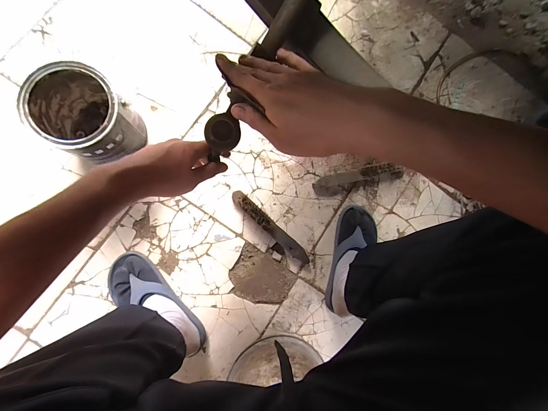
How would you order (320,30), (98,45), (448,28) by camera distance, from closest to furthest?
(320,30)
(98,45)
(448,28)

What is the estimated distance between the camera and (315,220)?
2.103 feet

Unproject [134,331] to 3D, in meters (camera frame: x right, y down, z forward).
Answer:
(-0.193, 0.174, 0.359)

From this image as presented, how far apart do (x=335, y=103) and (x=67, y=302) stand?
649 millimetres

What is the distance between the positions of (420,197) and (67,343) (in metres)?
0.751

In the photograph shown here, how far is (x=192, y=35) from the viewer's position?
621 millimetres

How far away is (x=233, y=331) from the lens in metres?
0.582

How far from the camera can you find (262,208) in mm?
623

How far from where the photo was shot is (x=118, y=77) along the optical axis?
0.581 metres

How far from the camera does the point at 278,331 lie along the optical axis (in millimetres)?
595

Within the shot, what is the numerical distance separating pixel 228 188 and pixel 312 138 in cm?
42.8

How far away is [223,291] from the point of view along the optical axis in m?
0.595

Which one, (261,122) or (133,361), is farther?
(133,361)

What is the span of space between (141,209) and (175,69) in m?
0.340

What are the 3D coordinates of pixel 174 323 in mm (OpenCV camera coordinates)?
(-178, 211, 464)

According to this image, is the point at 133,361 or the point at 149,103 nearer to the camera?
the point at 133,361

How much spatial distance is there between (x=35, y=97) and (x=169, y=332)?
46.2 centimetres

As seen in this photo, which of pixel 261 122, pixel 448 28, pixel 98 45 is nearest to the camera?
pixel 261 122

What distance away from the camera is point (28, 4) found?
0.615m

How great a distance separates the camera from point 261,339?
589 mm

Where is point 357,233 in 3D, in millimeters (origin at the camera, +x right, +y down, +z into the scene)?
(191, 65, 595)

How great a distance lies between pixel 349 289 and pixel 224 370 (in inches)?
13.02
